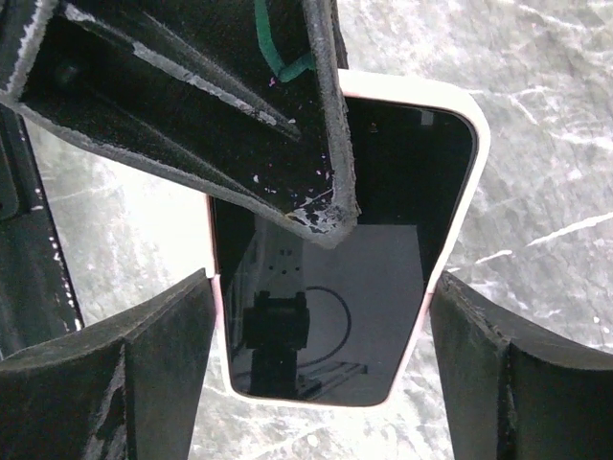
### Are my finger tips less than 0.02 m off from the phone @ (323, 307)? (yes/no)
yes

